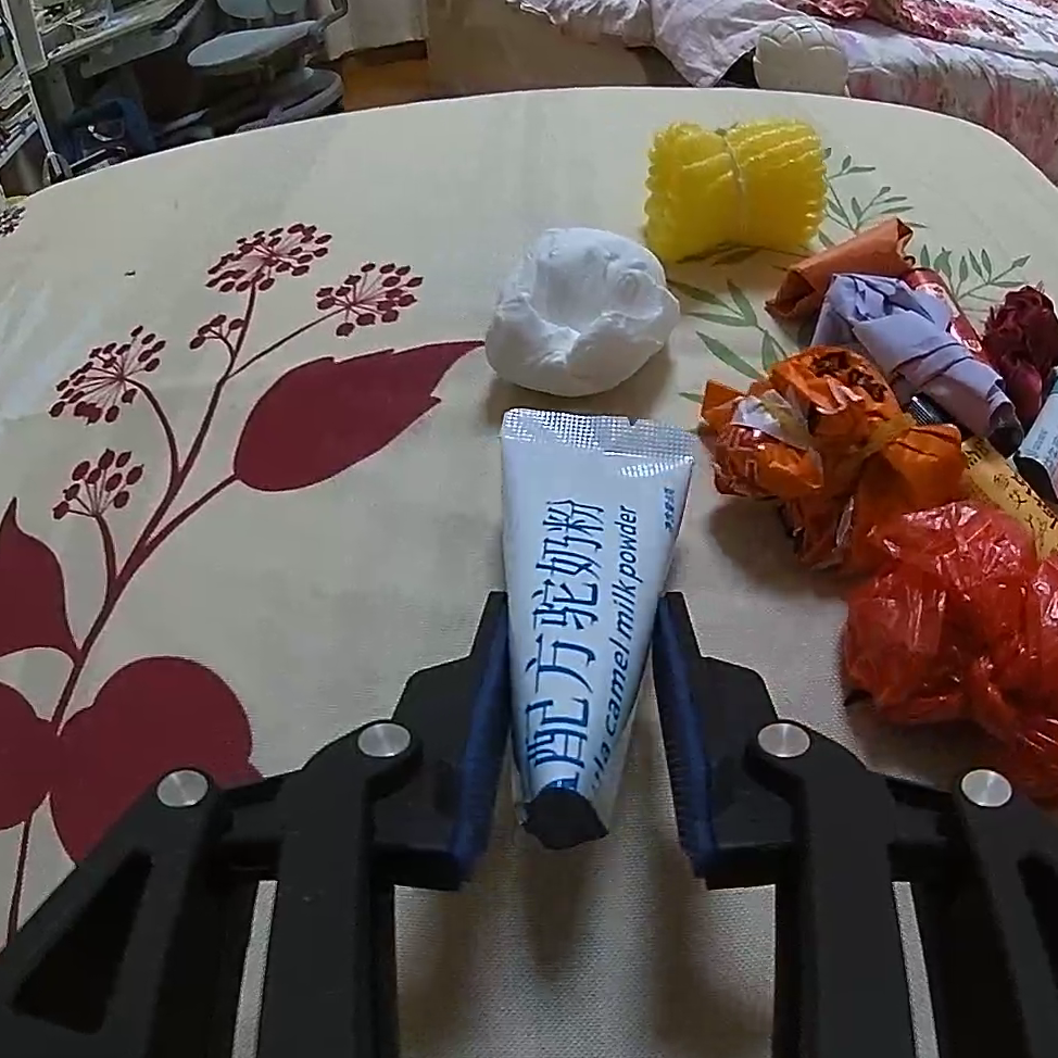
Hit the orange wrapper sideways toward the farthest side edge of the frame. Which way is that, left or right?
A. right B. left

B. left

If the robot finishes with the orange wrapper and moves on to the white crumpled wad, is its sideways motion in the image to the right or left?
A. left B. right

A. left

